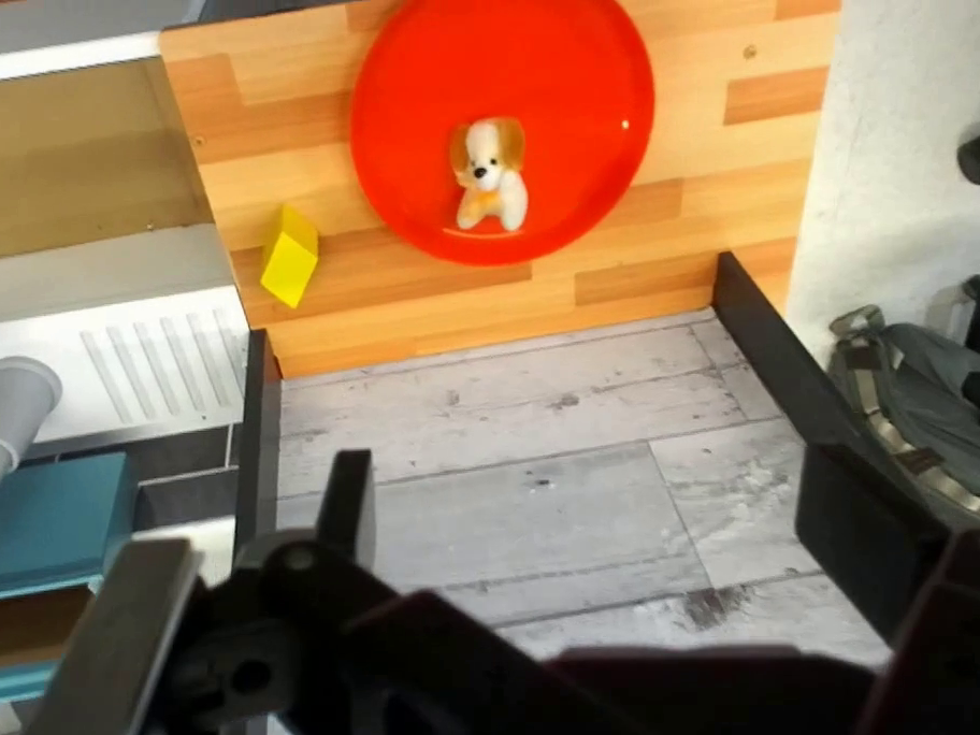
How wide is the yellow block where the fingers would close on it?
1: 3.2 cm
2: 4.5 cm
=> 1
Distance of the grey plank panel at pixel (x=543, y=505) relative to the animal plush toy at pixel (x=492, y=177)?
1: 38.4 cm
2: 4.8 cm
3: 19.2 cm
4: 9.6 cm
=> 3
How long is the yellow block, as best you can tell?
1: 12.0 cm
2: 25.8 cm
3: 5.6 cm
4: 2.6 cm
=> 3
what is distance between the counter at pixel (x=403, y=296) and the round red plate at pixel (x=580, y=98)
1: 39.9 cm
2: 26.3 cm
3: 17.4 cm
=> 3
